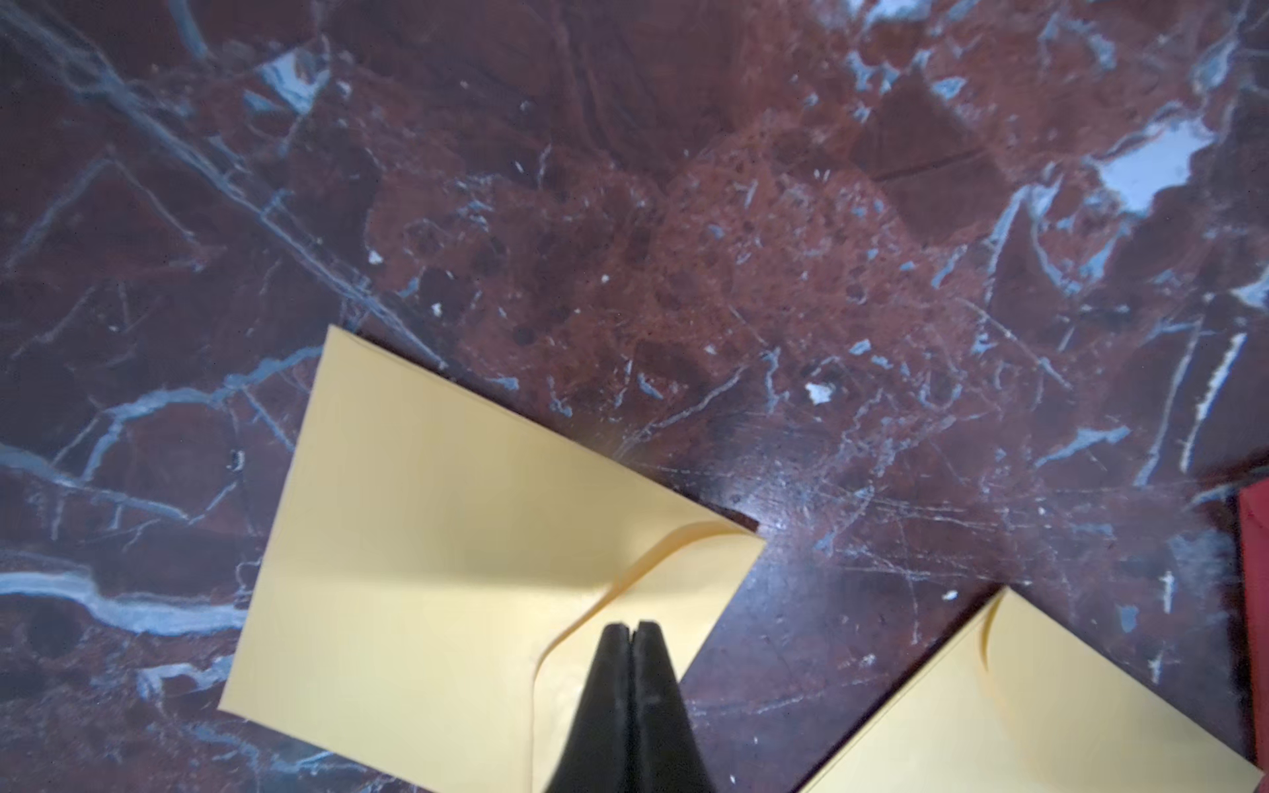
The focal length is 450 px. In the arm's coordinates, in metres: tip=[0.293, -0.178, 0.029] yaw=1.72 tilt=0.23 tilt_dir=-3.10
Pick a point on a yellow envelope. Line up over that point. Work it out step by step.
Yellow envelope: at (464, 543)
Where the gripper would land: (630, 589)
Error right in the picture ≈ -0.041 m
Error up in the picture ≈ 0.012 m
Picture right, in the arm's axes = (cos(yaw), sin(yaw)) = (cos(1.72), sin(1.72)) = (-0.149, 0.989)
Picture up, in the arm's axes = (-sin(yaw), cos(yaw)) = (-0.989, -0.149)
Move = error right × picture right + error up × picture up = -0.041 × (-0.149, 0.989) + 0.012 × (-0.989, -0.149) = (-0.006, -0.042) m
Goal = tip + move = (0.293, -0.178) + (-0.006, -0.042) = (0.287, -0.220) m
Length of the move = √((-0.006)² + (-0.042)²) = 0.042 m
Already lined up (within 0.02 m)? 0.042 ≥ 0.02, so no
